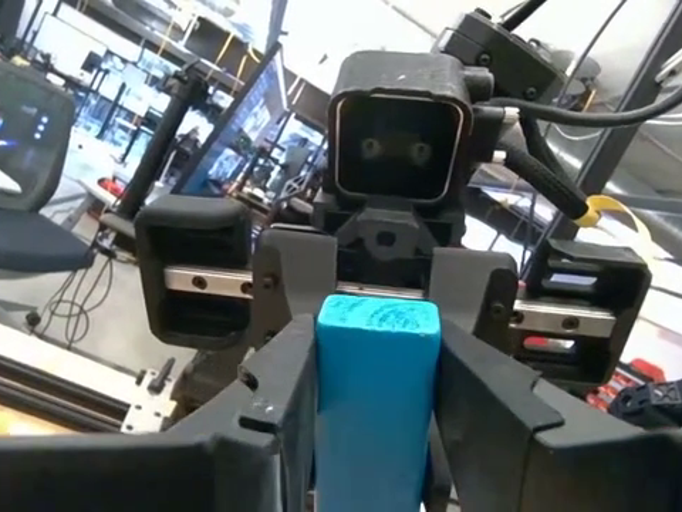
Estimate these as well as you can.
i need the depth for the surface at column 29, row 171
1) 88 centimetres 2) 201 centimetres 3) 133 centimetres 4) 58 centimetres
-> 2
i need the depth for the surface at column 377, row 27
1) 402 centimetres 2) 283 centimetres 3) 572 centimetres 4) 199 centimetres
-> 1
i need the depth for the surface at column 210, row 283
1) 66 centimetres 2) 9 centimetres 3) 18 centimetres 4) 34 centimetres
-> 3
i need the depth for the surface at column 195, row 199
1) 18 centimetres 2) 8 centimetres
-> 1
i need the depth for the surface at column 372, row 444
1) 14 centimetres 2) 10 centimetres
-> 2
i need the depth for the surface at column 540, row 478
1) 12 centimetres 2) 27 centimetres 3) 3 centimetres 4) 6 centimetres
-> 4
